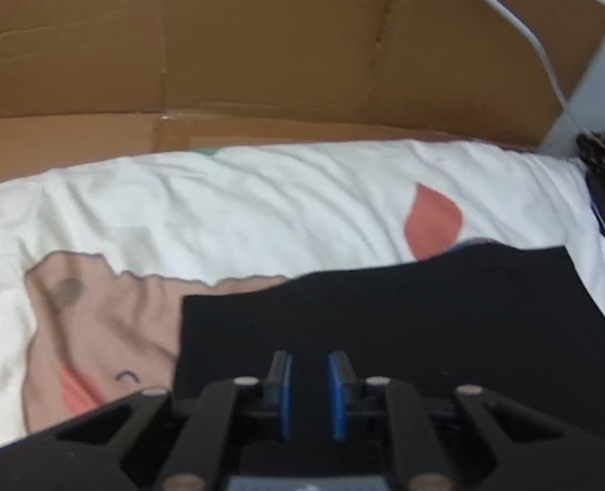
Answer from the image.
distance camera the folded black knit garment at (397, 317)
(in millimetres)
248

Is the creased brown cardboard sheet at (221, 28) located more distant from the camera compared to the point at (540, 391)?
yes

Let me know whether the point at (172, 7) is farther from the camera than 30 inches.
no

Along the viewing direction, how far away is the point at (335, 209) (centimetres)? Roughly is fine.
34

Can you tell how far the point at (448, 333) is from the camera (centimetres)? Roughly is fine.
25

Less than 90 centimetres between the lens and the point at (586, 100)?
yes

